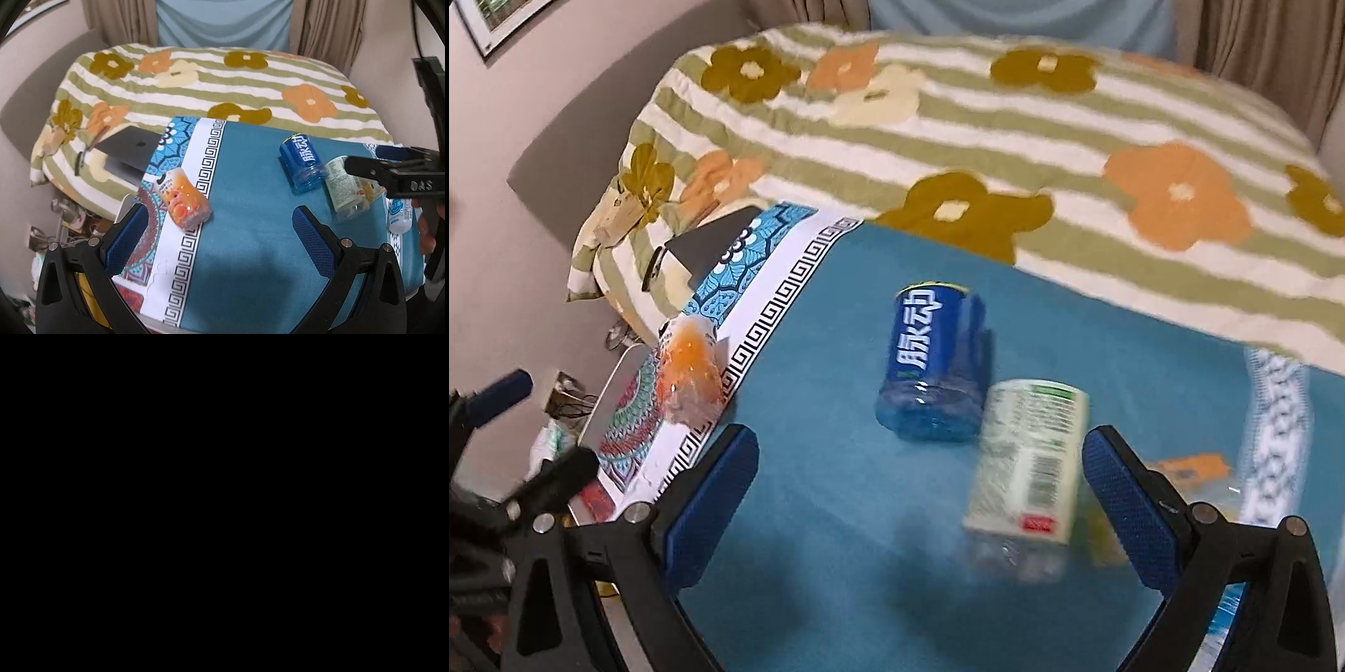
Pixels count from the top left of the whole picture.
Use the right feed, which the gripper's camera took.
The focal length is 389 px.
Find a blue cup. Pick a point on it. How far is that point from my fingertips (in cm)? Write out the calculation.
Where the fingertips would meet: at (919, 427), depth ~ 12.9 cm
Blue cup: at (932, 372), depth ~ 21.4 cm
Ahead = object depth - fingertip depth = 21.4 - 12.9 = 8.5 cm
Right of the fingertips ~ 0.8 cm
Down from the fingertips ~ -0.7 cm
Total distance = sqrt(ahead**2 + right**2 + down**2) = sqrt(8.5**2 + 0.8**2 + (-0.7)**2) = 8.6 cm
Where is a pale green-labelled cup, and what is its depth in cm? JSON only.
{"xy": [1027, 492], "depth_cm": 16.8}
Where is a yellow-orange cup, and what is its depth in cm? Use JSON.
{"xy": [1188, 473], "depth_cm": 15.8}
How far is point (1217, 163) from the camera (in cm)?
53.2
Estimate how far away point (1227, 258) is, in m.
0.449
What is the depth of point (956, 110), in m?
0.737
